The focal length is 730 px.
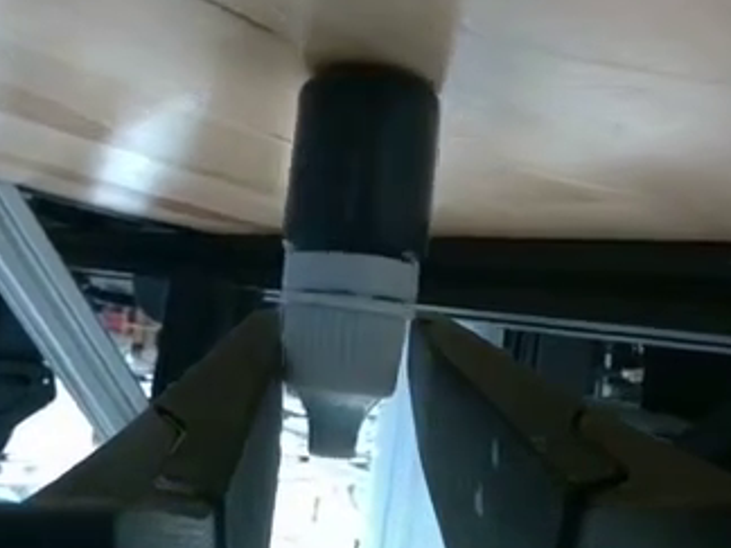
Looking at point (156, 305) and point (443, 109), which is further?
point (156, 305)

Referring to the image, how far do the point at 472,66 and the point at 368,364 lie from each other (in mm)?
42

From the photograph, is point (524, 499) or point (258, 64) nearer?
point (524, 499)

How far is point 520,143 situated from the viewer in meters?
0.119

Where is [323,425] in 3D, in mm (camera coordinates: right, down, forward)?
(-6, 21, 104)

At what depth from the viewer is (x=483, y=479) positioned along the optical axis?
3.35 inches

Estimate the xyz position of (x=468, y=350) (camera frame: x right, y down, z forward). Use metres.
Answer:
(0.013, 0.010, 0.096)

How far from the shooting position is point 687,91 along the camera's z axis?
3.46 inches

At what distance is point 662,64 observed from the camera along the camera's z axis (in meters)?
0.080

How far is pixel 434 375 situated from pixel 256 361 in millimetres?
25

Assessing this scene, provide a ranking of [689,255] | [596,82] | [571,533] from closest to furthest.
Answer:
[571,533]
[596,82]
[689,255]

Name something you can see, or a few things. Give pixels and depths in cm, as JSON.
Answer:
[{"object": "upright dark bottle", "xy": [359, 163], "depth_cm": 9.7}]

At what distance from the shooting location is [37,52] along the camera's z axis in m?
0.102

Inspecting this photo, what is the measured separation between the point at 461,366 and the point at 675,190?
0.066 metres

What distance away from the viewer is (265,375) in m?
0.084

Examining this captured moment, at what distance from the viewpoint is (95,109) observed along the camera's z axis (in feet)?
0.427

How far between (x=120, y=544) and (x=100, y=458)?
0.032m

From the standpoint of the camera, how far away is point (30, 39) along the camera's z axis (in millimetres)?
97
